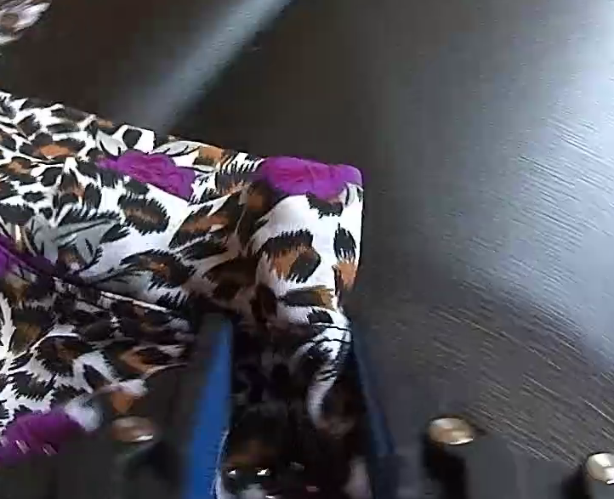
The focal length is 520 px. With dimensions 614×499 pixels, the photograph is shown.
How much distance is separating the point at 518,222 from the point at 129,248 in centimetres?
10.9

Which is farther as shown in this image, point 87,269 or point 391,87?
point 391,87

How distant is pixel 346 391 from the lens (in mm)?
98

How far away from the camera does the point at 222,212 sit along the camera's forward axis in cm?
12.9

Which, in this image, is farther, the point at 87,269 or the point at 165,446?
the point at 87,269

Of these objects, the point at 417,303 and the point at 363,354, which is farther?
the point at 417,303

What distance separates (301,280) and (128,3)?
17.4 centimetres

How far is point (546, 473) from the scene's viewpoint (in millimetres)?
72

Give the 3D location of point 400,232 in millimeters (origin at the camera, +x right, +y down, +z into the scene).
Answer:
(27, -5, 148)

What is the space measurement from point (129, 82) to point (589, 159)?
0.549ft

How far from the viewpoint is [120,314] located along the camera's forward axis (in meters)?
0.131

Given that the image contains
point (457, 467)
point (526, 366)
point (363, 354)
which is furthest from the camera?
point (526, 366)

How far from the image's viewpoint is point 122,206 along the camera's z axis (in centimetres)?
13.0

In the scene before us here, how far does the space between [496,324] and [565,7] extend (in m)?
0.158

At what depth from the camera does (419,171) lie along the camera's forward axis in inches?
6.22

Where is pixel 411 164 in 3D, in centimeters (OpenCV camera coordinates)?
(3.2, -2.6, 15.9)

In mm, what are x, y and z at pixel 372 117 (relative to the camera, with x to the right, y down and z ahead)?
(22, -43, 169)

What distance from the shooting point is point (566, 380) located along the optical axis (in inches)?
4.89

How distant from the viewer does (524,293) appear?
137mm

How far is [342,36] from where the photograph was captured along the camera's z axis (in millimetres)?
190

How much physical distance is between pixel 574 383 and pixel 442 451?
0.072 m

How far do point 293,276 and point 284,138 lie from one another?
7.3 cm

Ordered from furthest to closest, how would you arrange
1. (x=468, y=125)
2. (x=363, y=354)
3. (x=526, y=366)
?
(x=468, y=125) > (x=526, y=366) > (x=363, y=354)
